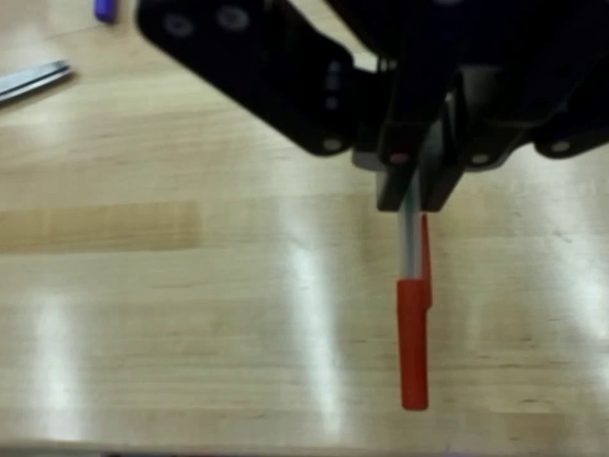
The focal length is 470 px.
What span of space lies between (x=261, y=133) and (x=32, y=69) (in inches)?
5.83

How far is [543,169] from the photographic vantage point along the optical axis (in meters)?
0.232

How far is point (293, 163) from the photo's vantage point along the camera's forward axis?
25.2cm

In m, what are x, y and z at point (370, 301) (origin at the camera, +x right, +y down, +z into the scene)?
(0.033, 0.036, 0.229)

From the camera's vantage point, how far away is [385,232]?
236 mm

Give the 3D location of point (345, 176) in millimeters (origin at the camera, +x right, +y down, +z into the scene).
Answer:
(22, -28, 246)

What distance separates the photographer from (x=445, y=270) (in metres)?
0.228

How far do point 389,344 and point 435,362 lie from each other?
2.3 cm

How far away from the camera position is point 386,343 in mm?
223

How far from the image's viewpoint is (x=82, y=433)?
237 mm

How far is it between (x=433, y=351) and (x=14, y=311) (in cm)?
22.2

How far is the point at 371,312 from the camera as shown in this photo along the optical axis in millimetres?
228

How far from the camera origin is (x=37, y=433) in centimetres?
24.0
